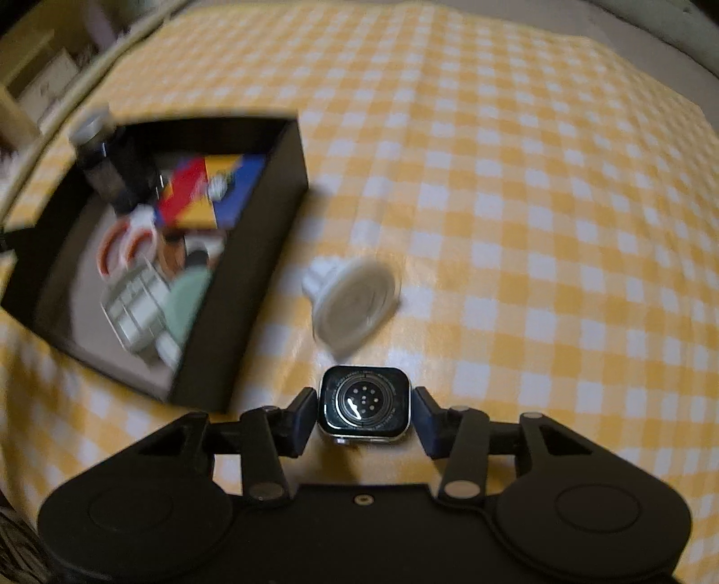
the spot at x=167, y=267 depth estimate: 20 cm.
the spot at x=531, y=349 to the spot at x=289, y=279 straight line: 16 cm.
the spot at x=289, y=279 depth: 21 cm.
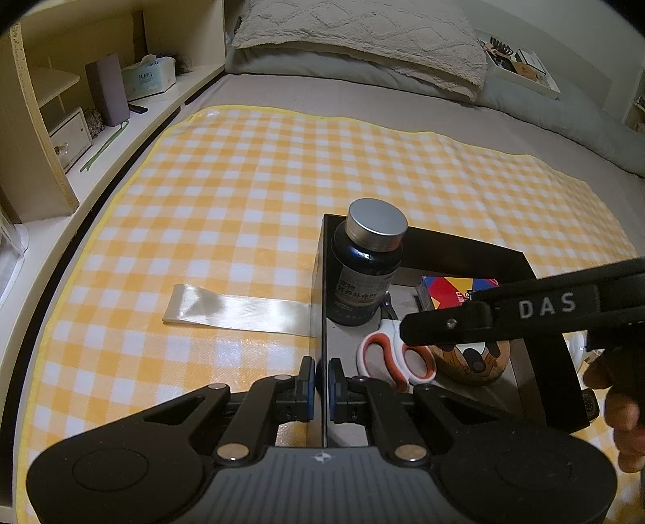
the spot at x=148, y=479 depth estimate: 4 cm.
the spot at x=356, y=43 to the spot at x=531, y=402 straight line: 86 cm.
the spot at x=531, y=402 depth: 20 cm.
